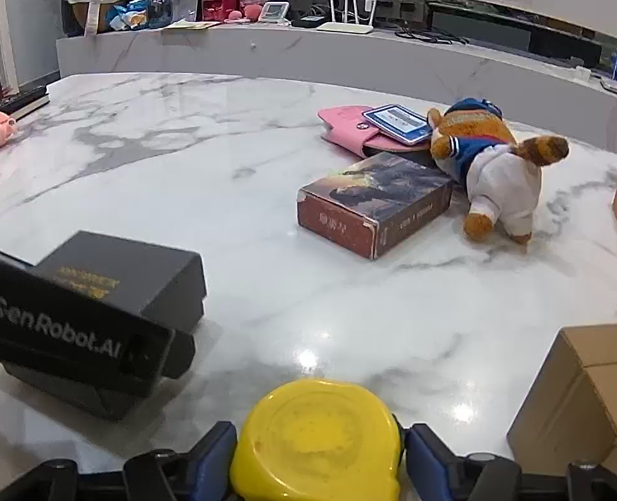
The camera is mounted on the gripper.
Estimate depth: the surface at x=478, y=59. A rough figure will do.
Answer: 1431 mm.
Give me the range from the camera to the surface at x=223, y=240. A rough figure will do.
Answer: The depth is 266 mm.
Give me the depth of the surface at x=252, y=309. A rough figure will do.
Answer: About 218 mm from the camera.
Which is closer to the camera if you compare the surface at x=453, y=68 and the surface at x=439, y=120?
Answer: That's the surface at x=439, y=120.
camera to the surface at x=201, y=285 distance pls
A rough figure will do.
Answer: It's 196 mm away.
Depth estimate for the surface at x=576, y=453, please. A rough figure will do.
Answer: Roughly 110 mm.
